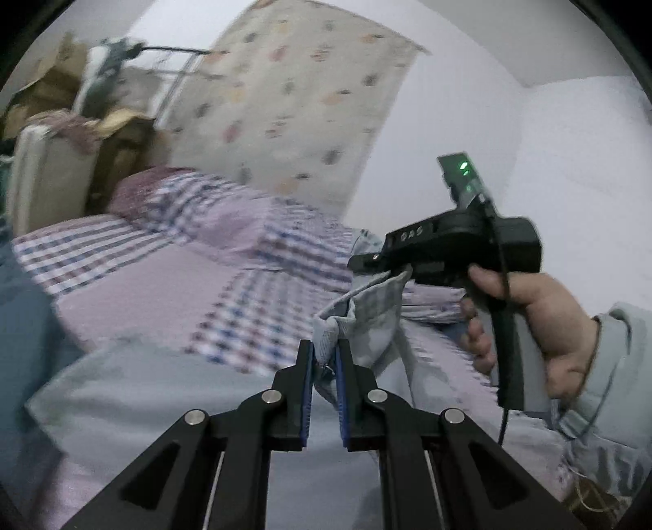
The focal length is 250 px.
Along the viewing direction, how far away is the patterned curtain @ (294, 106)? Measure in mm. A rough figure will do.

1159 millimetres

What's the distance between the spot at pixel (273, 186) and the patterned curtain @ (294, 106)? Measure in mm. A rough figure will do.

499 millimetres

Compute the depth of the spot at pixel (273, 186) in camera coordinates. Measure in mm. A rough figure will do.

1287 millimetres

Where along the depth axis is the spot at pixel (439, 97), counting from the camera? Measure in mm. A rough figure will do.

1190 millimetres

